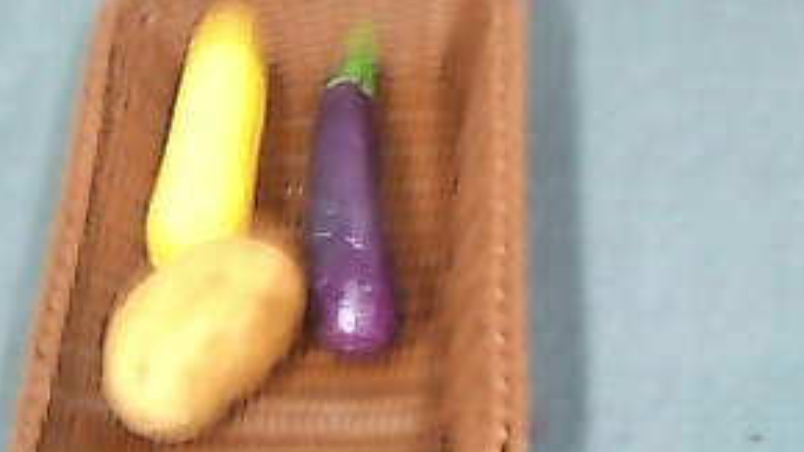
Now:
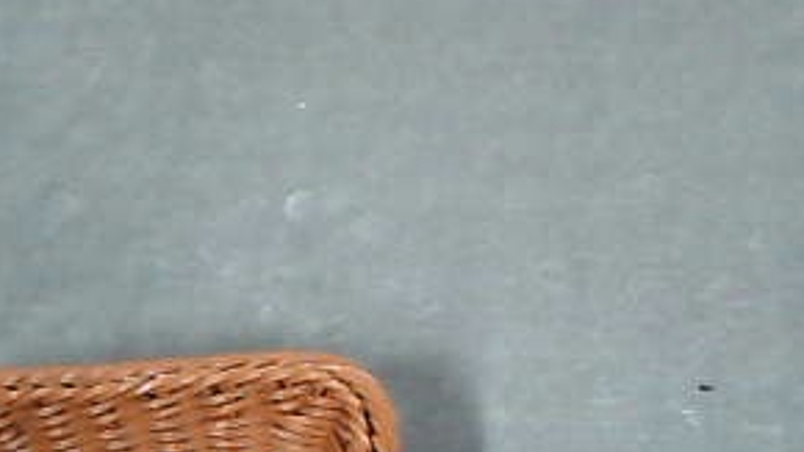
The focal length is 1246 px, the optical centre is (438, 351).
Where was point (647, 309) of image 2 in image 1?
out of view
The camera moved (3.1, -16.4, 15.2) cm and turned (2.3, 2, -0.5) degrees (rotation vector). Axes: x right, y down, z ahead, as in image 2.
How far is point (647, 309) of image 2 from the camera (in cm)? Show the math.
Same point in image 1: out of view, so can't triangulate
Depth by eye: about 48.6 cm
